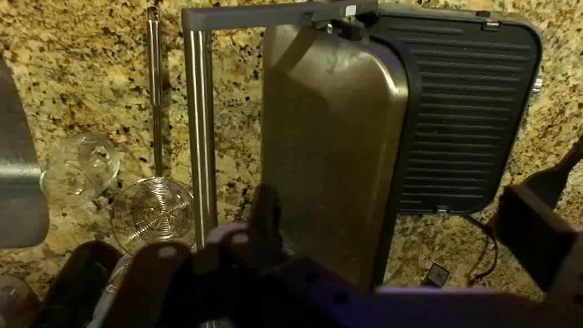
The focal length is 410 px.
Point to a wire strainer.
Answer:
(154,210)

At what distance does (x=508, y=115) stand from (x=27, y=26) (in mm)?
665

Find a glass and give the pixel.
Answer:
(82, 167)

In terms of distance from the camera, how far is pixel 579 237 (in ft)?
0.38

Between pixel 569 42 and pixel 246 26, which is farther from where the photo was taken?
pixel 569 42

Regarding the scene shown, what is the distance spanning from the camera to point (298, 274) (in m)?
0.09

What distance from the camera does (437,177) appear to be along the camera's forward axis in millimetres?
607

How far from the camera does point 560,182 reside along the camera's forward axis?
0.72 m

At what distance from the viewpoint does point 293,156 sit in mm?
444

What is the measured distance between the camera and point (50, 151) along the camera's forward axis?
65.2 centimetres

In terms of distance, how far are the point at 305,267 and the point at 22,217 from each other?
894 millimetres

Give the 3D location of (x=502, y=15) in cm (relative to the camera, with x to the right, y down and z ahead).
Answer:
(30.4, -21.4, 57.7)

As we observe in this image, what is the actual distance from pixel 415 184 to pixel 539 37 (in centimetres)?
25.4

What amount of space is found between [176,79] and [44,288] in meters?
0.49

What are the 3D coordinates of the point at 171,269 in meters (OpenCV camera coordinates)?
(-0.029, 0.026, 0.101)

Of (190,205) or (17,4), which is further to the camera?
(190,205)

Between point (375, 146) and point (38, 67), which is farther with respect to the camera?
point (38, 67)

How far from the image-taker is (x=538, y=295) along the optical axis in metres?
0.86

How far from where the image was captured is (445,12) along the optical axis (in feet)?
1.72
